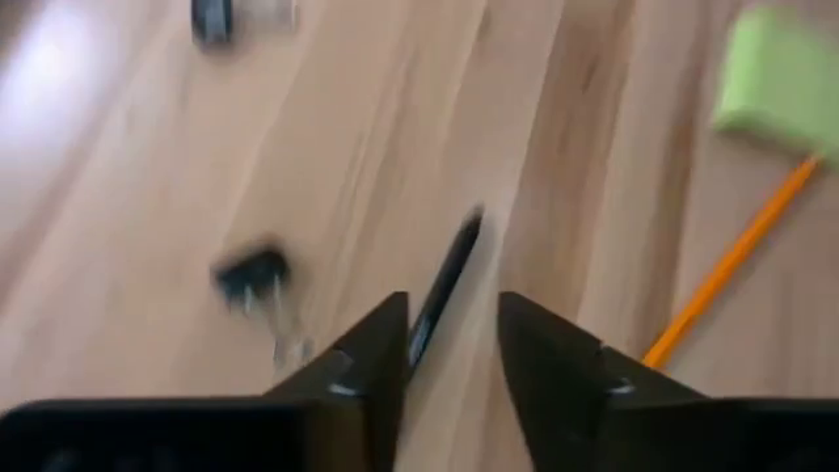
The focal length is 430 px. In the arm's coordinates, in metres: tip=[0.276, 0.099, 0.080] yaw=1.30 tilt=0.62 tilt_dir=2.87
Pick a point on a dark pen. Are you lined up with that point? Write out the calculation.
Dark pen: pixel (442, 281)
Going straight down, the gripper lands at: (445, 334)
Error right in the picture ~ -0.002 m
Error up in the picture ~ 0.024 m
Picture right, in the arm's axes = (cos(yaw), sin(yaw)) = (cos(1.30), sin(1.30)) = (0.267, 0.964)
Picture up, in the arm's axes = (-sin(yaw), cos(yaw)) = (-0.964, 0.267)
Move = error right * picture right + error up * picture up = -0.002 * (0.267, 0.964) + 0.024 * (-0.964, 0.267) = (-0.024, 0.004) m
New position = tip + move = (0.276, 0.099) + (-0.024, 0.004) = (0.252, 0.103) m
Length of the move = sqrt((-0.024)**2 + 0.004**2) = 0.024 m
Lined up (within 0.02 m)? 0.024 >= 0.02, so no
